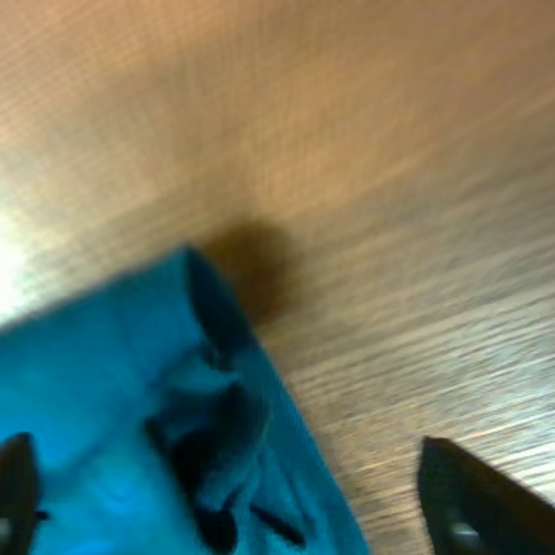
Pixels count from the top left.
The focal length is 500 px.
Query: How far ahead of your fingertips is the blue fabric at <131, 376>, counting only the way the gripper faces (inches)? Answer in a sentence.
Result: Looking down the gripper's axis, the fingertips are behind the blue fabric at <131, 376> by 2 inches.
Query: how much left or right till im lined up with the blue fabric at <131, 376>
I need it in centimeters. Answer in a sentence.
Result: The left/right displacement of the blue fabric at <131, 376> relative to the tool tip is 3 centimeters left.
